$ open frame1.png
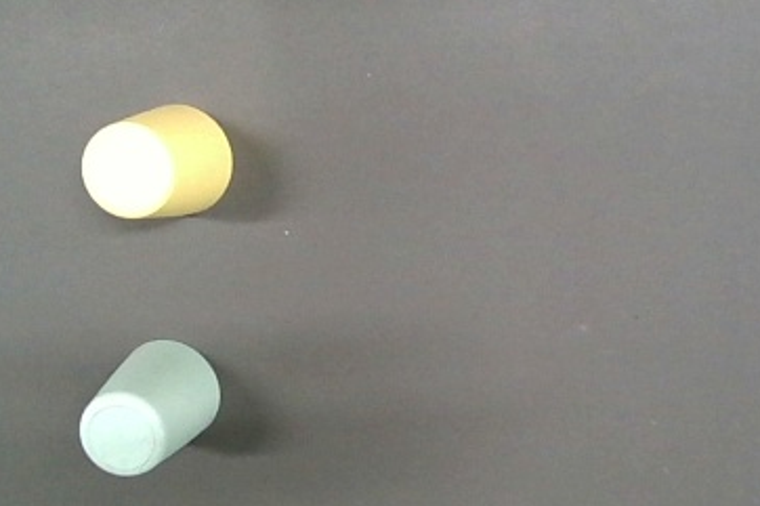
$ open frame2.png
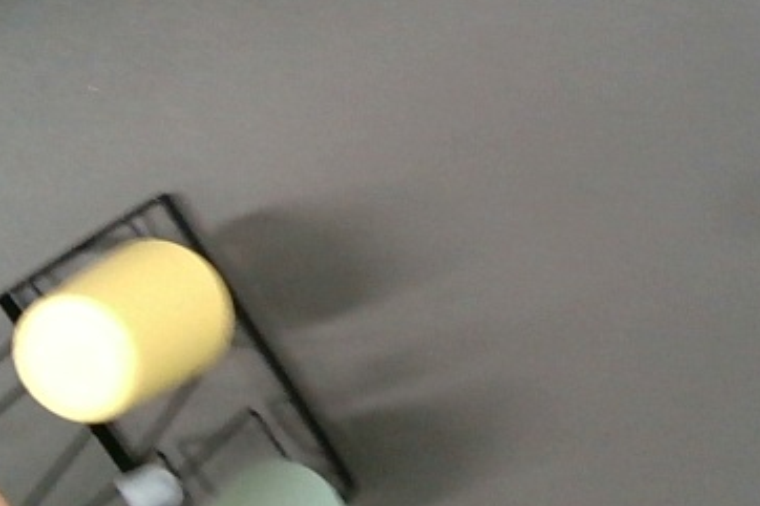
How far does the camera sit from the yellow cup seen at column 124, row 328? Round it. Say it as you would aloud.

Thirty-five centimetres.

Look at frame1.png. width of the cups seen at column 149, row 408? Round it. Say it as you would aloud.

Seven centimetres.

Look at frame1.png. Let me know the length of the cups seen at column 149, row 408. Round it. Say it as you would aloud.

Ten centimetres.

